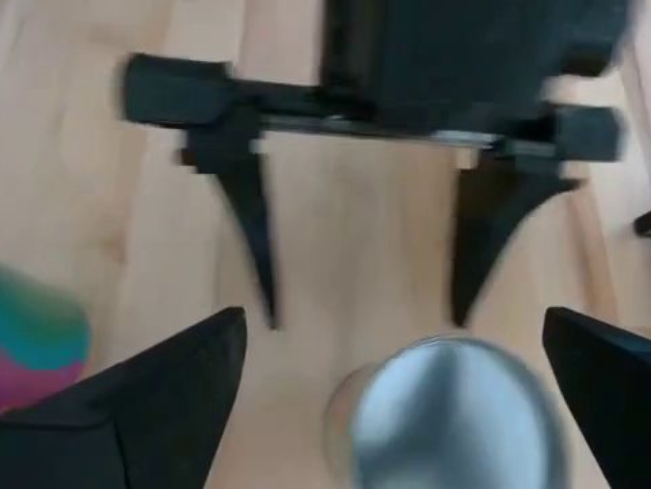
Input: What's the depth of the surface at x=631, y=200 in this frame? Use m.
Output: 0.270 m
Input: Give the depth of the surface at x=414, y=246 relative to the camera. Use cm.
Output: 24.8 cm
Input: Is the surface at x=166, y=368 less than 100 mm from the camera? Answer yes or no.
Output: yes
